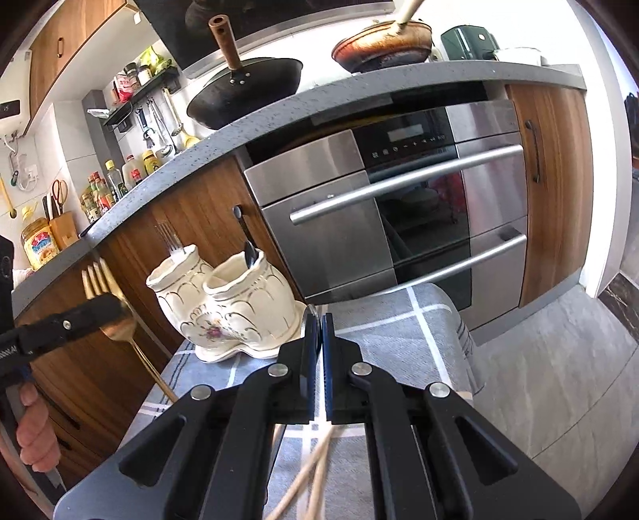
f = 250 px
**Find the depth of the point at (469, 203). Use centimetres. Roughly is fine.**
43 cm, roughly.

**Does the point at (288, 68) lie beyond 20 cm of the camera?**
yep

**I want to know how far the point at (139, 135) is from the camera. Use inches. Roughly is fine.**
Roughly 31 in.

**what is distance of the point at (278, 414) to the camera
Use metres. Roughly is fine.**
The point at (278, 414) sits about 0.07 m away.

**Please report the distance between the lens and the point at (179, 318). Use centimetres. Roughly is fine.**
Close to 26 cm.

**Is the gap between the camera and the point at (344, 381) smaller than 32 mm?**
nope

